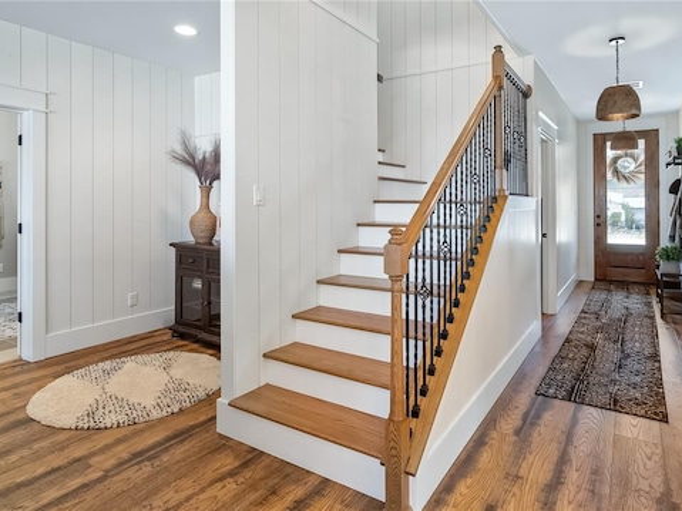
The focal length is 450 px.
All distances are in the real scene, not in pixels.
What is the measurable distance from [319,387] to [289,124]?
1.56m

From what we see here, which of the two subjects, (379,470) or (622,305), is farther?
(622,305)

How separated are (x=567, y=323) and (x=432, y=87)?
2832 millimetres

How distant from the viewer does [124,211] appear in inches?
174

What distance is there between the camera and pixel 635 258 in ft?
22.6

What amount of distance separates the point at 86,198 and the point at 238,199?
7.92 feet

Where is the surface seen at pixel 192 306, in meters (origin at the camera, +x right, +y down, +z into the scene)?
(-1.32, 0.46, 4.14)

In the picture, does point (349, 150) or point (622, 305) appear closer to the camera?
point (349, 150)

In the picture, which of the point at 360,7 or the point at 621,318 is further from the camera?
the point at 621,318

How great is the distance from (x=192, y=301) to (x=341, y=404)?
2.28 metres

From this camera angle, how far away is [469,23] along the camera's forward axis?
413 cm

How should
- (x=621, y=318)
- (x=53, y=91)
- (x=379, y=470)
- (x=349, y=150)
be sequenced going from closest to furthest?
(x=379, y=470), (x=349, y=150), (x=53, y=91), (x=621, y=318)

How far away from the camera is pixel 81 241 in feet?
13.6

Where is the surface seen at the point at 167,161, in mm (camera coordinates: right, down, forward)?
(-1767, -966, 4732)

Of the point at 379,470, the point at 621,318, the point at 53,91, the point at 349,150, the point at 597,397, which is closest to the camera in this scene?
the point at 379,470

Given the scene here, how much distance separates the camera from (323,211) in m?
3.06

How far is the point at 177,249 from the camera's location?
422 cm

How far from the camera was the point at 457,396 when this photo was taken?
2.19 meters

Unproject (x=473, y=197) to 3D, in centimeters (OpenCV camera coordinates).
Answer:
(80, -35, 261)

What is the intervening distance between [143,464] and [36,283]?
236 centimetres

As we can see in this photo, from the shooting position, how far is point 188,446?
2.37 m

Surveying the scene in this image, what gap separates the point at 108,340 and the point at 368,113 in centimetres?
314

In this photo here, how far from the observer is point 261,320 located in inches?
102
